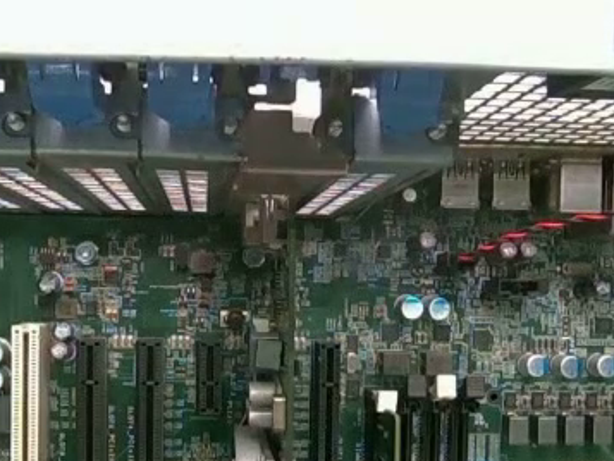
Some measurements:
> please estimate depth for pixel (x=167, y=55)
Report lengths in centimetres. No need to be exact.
Approximately 9 centimetres
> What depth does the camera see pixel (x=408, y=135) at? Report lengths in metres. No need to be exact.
Approximately 0.14 metres
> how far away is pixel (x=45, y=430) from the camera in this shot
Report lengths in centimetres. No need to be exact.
Approximately 22 centimetres
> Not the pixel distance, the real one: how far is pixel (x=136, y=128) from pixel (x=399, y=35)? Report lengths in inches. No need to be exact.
Approximately 2 inches
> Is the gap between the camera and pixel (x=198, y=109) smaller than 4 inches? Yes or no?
No
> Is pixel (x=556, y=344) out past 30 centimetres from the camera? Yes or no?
No
